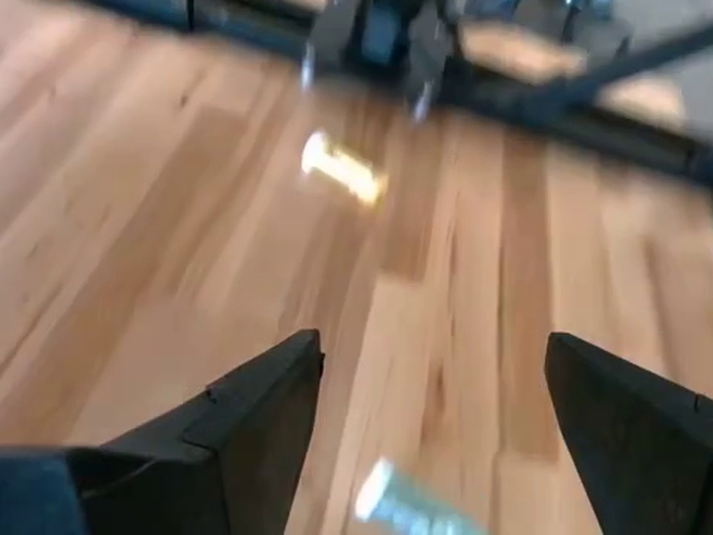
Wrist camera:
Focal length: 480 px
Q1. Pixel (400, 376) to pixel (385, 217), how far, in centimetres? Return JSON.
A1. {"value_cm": 12.3}

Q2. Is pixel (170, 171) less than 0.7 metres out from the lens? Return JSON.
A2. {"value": true}

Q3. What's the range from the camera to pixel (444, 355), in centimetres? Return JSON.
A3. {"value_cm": 30.3}

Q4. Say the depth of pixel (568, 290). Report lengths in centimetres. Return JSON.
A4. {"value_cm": 34.9}

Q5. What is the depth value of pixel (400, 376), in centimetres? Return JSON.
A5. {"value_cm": 29.0}

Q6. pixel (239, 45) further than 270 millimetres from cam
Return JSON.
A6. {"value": true}

